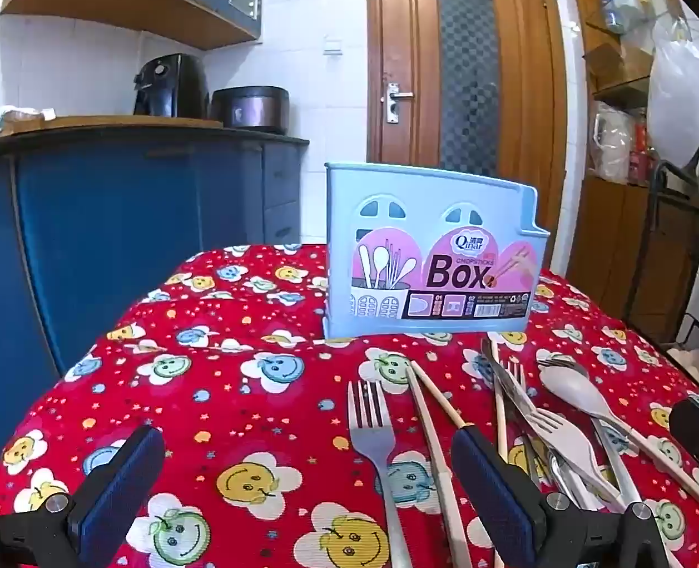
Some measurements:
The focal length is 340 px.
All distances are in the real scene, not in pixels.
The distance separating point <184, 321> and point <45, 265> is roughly 12.4 inches.
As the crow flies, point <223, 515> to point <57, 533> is 3.5 inches.
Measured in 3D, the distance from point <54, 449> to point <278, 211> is 48.4 inches.
